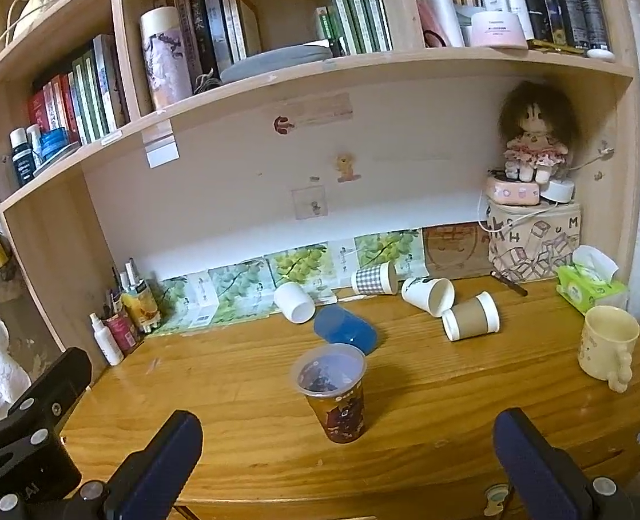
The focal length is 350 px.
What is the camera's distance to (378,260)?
807 millimetres

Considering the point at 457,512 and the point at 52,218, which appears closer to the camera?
the point at 457,512

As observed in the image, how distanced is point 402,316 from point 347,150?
0.36m

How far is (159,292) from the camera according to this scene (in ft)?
2.83

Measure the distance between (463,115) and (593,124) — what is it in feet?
0.91

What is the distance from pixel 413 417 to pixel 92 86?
0.79m

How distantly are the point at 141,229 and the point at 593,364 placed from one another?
3.134ft

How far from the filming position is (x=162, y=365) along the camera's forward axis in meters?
0.67

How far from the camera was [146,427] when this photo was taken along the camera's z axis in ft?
1.64

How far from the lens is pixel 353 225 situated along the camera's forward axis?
77.8 cm

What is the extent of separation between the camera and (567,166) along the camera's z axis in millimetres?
580

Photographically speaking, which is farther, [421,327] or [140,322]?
[140,322]

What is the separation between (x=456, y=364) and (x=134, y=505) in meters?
0.51

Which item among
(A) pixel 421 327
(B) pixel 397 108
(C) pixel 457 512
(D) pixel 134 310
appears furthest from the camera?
(D) pixel 134 310

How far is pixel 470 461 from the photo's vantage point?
33.3 centimetres

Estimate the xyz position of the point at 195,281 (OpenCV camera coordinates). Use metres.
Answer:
(-0.311, 0.046, 0.846)

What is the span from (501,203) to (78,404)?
0.99 metres

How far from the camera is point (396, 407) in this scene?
442 millimetres

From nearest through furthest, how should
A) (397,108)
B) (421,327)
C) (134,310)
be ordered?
(421,327), (397,108), (134,310)

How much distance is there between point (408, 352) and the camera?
1.792ft

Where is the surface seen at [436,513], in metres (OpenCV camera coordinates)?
(0.149, 0.327, 0.354)

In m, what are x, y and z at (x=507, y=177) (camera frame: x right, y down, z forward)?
(0.385, -0.186, 0.655)

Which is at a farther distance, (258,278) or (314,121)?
(258,278)
